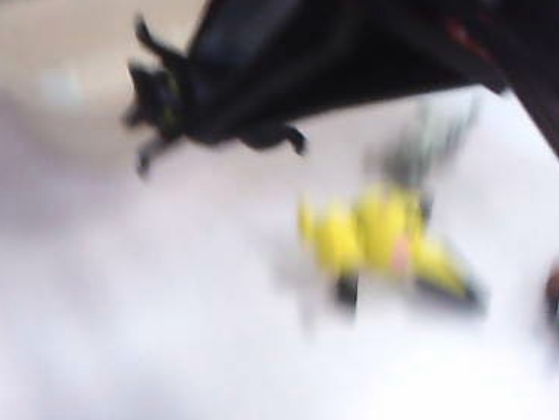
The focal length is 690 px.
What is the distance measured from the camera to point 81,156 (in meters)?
0.311

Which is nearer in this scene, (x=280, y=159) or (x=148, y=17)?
(x=280, y=159)

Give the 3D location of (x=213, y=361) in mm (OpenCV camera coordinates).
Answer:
(-24, 54, 249)

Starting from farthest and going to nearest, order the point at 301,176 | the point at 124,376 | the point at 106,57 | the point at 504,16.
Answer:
the point at 106,57 → the point at 301,176 → the point at 124,376 → the point at 504,16

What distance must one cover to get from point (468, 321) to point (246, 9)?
156 mm

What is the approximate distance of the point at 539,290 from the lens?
28.9 centimetres

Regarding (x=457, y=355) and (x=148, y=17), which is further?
(x=148, y=17)

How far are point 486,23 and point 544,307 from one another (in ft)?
0.590

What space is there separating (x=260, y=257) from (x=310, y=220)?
26 millimetres

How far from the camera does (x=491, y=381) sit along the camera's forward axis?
254mm

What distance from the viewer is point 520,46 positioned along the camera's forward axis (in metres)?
0.131

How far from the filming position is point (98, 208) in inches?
11.89

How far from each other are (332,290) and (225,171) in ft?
0.276

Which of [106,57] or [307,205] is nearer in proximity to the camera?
[307,205]

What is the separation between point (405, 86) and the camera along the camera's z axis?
172mm

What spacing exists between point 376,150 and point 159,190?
4.39 inches

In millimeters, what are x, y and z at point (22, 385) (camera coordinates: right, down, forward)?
(-87, 60, 235)

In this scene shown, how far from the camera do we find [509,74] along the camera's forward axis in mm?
136

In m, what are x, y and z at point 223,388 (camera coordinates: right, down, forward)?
(-0.019, 0.062, 0.242)

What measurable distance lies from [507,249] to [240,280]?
118 millimetres

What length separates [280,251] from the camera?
293 mm

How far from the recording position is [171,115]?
194mm

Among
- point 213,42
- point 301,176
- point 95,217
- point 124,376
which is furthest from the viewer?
point 301,176
